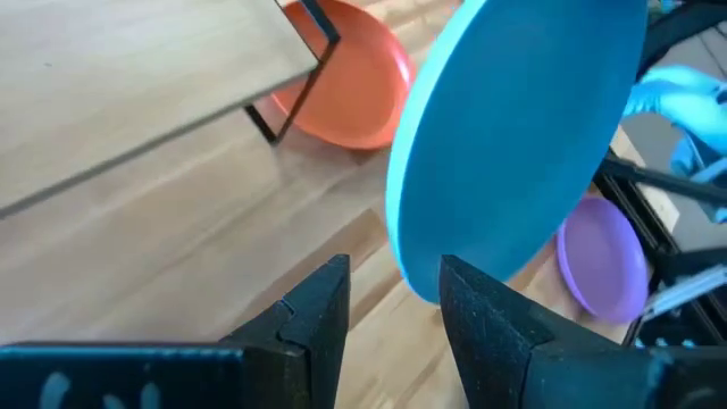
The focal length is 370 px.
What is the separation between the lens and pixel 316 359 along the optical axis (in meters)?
0.06

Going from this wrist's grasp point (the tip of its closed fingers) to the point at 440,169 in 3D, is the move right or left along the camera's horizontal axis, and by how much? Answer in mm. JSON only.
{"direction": "right", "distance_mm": 26}

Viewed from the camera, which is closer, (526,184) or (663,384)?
(663,384)

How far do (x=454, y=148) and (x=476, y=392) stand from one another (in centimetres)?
12.3

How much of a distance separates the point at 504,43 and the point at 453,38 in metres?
0.04

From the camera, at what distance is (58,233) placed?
0.29 metres

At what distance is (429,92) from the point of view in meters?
0.14

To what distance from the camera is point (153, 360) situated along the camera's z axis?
3.4 cm

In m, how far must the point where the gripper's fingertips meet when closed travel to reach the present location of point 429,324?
0.34

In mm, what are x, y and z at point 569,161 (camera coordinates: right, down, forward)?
(134, -30, 240)

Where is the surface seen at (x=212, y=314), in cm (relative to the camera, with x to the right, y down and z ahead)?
(-13.7, 9.5, 32.8)

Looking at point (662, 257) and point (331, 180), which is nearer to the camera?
point (331, 180)

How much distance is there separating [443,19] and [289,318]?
61.7cm

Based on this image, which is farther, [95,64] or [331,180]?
[331,180]

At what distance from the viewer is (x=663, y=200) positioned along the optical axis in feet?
2.35

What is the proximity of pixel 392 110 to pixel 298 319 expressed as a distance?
42.7 centimetres

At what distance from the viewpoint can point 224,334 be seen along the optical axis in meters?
0.33

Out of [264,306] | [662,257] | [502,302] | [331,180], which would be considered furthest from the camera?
[662,257]

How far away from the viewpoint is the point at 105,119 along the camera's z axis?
0.650 feet

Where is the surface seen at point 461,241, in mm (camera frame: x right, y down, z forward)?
(56, 20, 215)

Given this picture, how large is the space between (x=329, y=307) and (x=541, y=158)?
0.20m

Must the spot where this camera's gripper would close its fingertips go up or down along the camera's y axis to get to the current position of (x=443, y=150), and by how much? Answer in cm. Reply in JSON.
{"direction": "up", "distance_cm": 4.6}

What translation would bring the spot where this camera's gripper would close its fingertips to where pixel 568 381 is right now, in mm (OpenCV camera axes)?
(18, 5, -59)

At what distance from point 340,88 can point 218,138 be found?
0.520 feet

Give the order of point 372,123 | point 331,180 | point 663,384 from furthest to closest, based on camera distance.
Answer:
point 372,123 > point 331,180 > point 663,384

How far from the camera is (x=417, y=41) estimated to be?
0.54 metres

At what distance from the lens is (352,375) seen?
368mm
